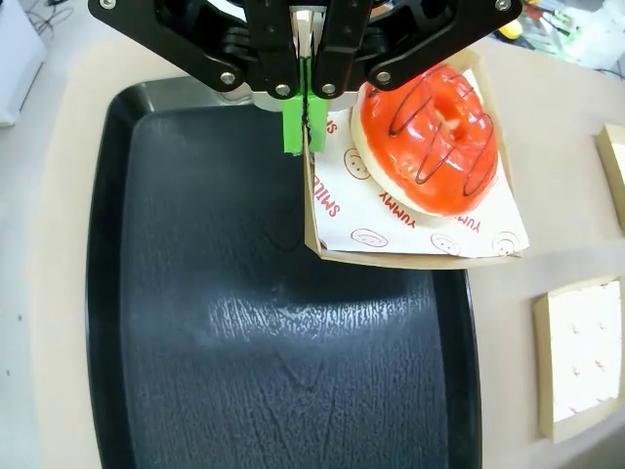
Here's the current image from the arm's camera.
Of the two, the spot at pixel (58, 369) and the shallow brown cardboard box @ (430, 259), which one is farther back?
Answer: spot at pixel (58, 369)
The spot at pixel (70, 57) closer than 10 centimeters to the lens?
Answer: No.
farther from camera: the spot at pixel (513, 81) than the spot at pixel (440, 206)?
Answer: Yes.
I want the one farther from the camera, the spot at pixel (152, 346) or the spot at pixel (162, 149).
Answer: spot at pixel (162, 149)
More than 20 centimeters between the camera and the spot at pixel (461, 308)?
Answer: Yes.
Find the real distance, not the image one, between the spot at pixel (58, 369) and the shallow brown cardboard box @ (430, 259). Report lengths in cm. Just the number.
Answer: 29.4
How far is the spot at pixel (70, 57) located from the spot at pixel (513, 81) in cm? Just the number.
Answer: 53.7
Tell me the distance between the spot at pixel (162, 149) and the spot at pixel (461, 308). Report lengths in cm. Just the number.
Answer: 28.0
